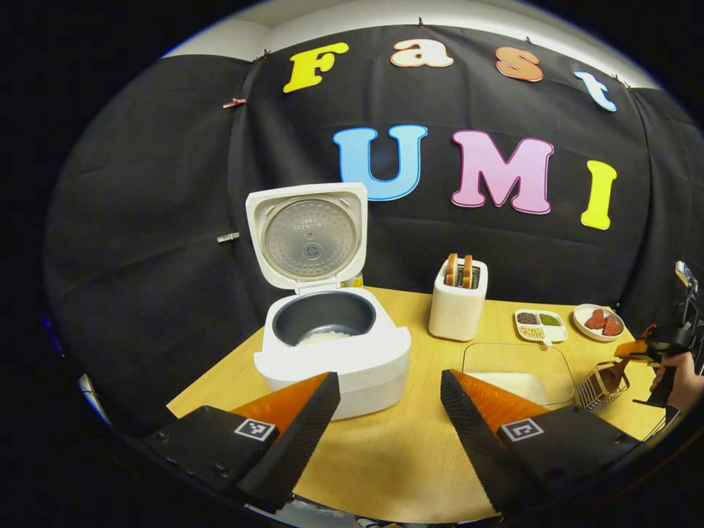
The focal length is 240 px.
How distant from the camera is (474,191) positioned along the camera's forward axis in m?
0.652

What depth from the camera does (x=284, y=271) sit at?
50.1cm

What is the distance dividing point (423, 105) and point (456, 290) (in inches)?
27.36

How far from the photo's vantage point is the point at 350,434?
0.300m

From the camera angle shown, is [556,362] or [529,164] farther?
[529,164]

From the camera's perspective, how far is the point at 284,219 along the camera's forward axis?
17.59 inches

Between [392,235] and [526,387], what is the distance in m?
0.670

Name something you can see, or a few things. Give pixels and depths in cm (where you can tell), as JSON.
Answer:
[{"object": "white toaster", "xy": [458, 300], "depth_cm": 47.9}, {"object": "wire chopstick holder", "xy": [595, 385]}, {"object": "white rice cooker", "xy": [331, 352], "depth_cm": 29.2}, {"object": "wooden table", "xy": [394, 455]}]

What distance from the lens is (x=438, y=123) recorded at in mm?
607

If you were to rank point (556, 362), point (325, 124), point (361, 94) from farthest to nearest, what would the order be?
point (325, 124) > point (361, 94) > point (556, 362)

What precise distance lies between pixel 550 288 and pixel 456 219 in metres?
0.481

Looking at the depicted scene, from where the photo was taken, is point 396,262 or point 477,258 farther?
point 396,262

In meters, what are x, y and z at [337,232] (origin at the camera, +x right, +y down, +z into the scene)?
(-0.031, -0.076, 0.488)

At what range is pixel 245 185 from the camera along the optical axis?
2.969 ft

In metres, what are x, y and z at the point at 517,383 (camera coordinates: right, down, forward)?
(0.330, 0.283, 0.334)

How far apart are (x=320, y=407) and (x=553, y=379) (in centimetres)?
53.5

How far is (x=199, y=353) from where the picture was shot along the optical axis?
787 mm

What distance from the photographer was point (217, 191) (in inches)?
33.39
